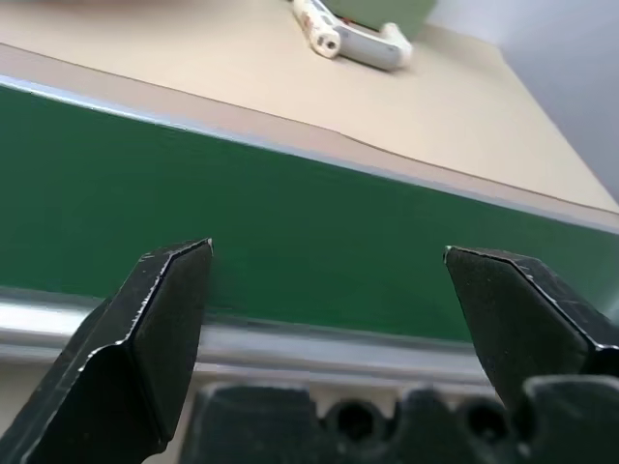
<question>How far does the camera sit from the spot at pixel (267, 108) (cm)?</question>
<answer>28.9cm.</answer>
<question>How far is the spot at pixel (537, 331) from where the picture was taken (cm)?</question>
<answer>6.7cm.</answer>
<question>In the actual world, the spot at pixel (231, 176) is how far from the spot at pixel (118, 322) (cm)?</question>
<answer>6.2cm.</answer>
